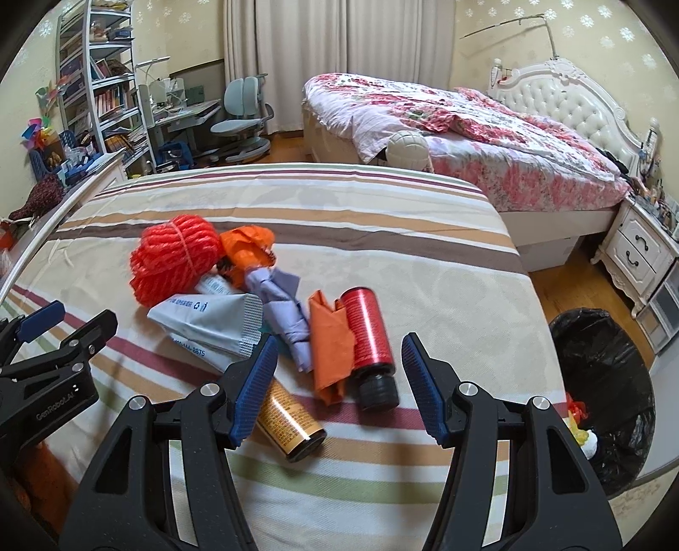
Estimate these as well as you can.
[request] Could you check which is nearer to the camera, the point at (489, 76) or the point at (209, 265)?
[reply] the point at (209, 265)
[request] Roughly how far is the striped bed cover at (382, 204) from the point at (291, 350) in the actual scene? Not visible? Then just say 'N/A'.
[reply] 0.191 m
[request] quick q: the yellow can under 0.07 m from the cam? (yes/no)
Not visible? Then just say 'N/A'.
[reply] no
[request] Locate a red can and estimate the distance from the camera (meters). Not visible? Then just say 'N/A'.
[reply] (367, 329), 0.136 m
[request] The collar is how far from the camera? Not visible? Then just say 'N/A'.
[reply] N/A
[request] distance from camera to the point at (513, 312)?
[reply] 0.168 m
